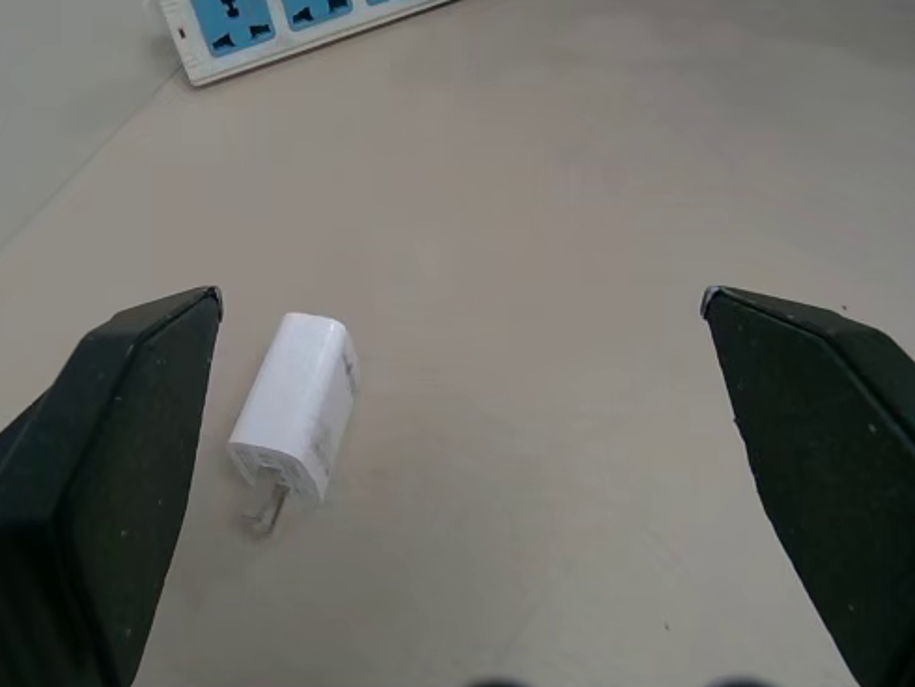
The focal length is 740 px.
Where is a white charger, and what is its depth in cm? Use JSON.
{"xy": [284, 443], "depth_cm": 20.0}
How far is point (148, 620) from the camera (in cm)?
7.5
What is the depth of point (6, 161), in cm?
34.4
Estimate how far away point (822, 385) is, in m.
0.07
